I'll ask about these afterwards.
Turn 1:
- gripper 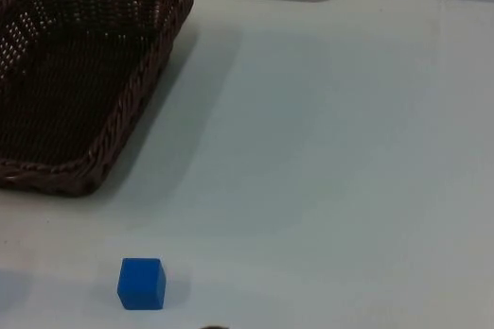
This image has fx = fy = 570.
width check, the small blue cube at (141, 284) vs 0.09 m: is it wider Nope
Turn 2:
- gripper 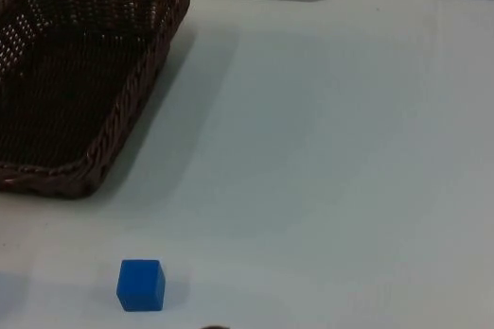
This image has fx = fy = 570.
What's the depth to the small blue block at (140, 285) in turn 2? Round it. It's about 0.43 m away.
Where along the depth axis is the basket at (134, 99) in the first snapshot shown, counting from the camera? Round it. The camera is 0.51 m from the basket at (134, 99) in the first snapshot shown.
